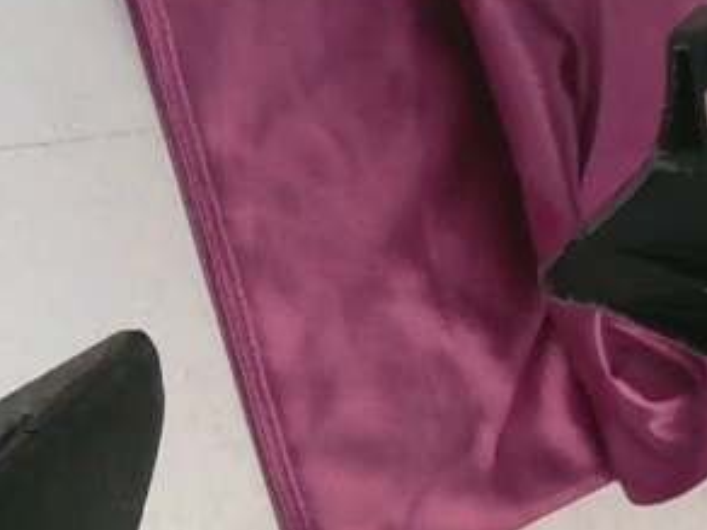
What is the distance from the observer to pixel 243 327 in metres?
0.341

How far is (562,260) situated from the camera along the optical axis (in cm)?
32.8

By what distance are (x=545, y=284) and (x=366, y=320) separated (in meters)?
0.063

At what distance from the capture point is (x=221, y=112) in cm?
33.3

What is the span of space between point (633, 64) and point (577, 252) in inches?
4.29

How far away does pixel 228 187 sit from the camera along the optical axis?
335 mm

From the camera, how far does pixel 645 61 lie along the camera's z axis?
0.394 metres

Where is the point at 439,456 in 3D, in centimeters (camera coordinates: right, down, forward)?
(3.2, 6.8, 37.3)

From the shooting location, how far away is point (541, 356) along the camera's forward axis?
0.388 meters

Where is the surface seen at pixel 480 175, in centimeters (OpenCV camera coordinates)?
(4.7, -3.2, 37.3)

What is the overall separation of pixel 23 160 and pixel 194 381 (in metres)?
0.085

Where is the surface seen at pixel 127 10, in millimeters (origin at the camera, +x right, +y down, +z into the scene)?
(-67, -77, 319)

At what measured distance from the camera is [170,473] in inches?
13.17

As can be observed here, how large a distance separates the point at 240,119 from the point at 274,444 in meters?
0.106

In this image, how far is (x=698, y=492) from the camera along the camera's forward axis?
1.415 ft

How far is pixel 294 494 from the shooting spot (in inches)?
13.80

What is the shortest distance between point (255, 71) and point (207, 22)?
21 mm
